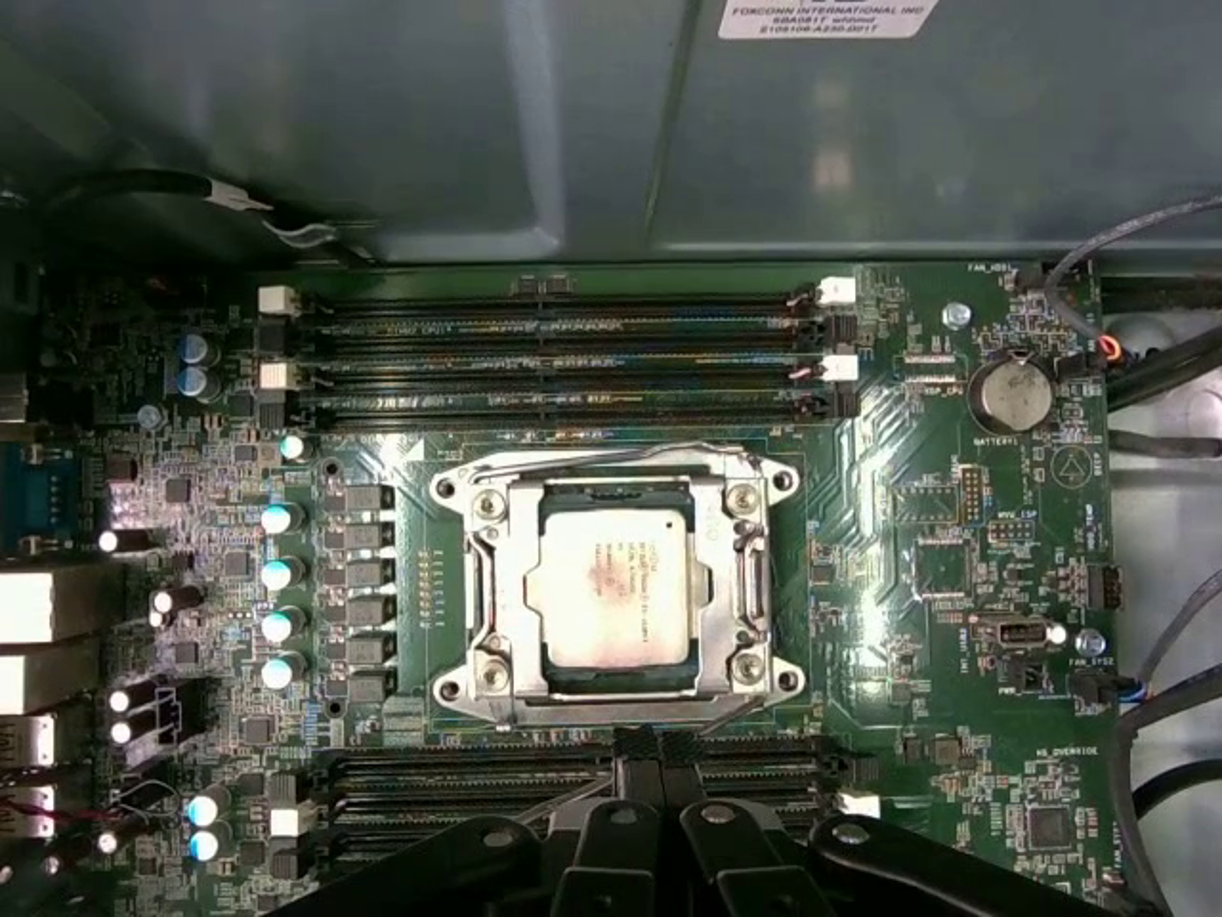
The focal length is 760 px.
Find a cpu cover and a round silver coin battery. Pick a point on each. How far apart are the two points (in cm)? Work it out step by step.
Cpu cover: at (736, 574), depth: about 20.5 cm
Round silver coin battery: at (1007, 394), depth: about 21.0 cm
Difference across the image: about 9.1 cm
Depth difference = 21.0 - 20.5 = 0.5 cm
Total distance = sqrt(difference across the image^2 + depth difference^2) = sqrt(9.1^2 + 0.5^2) = 9.1 cm
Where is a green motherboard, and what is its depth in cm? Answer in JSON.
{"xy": [915, 574], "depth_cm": 21.4}
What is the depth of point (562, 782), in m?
0.207
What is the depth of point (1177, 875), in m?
0.226
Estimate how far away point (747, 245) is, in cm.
20.7
